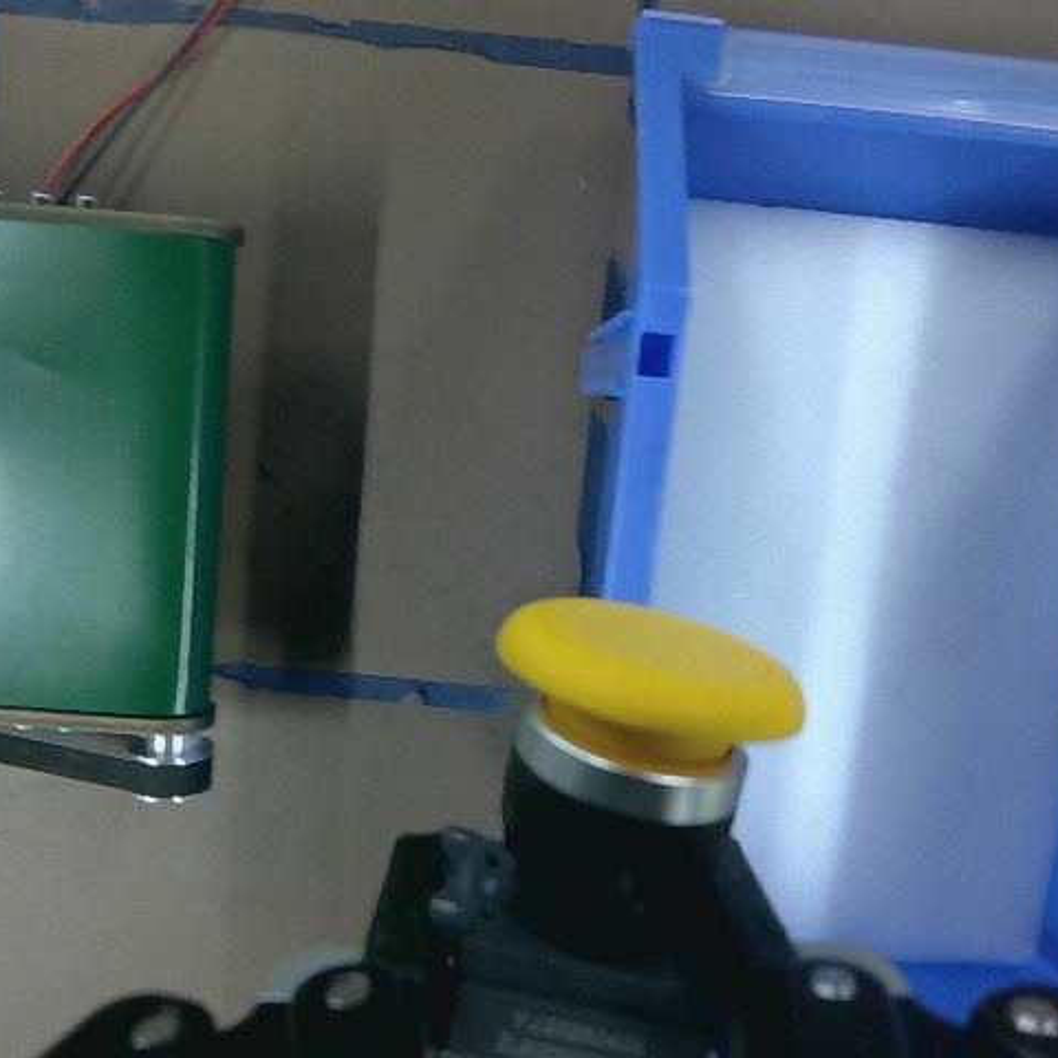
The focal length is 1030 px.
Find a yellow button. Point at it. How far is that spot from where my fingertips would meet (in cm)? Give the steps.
Where the fingertips would meet: pixel (564, 898), depth ≈ 16.0 cm
Yellow button: pixel (649, 688), depth ≈ 14.0 cm
Ahead = object depth - fingertip depth = 14.0 - 16.0 = -2.0 cm
Right of the fingertips ≈ 1.0 cm
Down from the fingertips ≈ -3.6 cm
Distance = √(ahead² + right² + down²) = √((-2.0)² + 1.0² + (-3.6)²) = 4.2 cm
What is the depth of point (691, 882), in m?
0.14
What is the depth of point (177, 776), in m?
0.33
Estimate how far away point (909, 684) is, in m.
0.37
